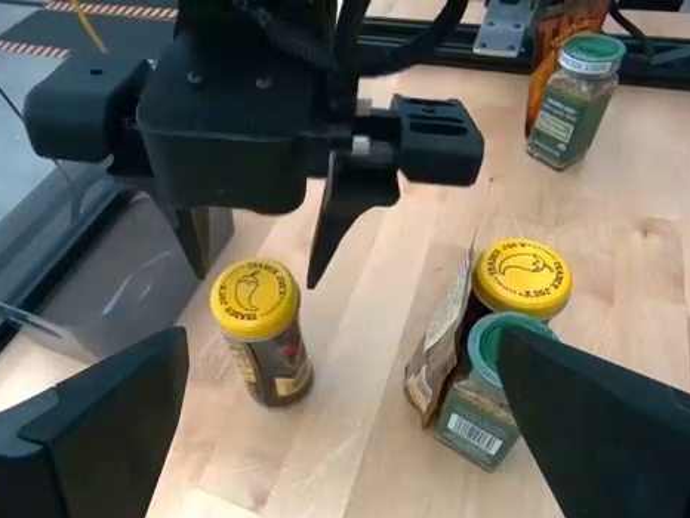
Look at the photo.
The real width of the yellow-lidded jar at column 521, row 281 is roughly 49 mm.
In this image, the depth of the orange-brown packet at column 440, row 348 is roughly 257 mm.
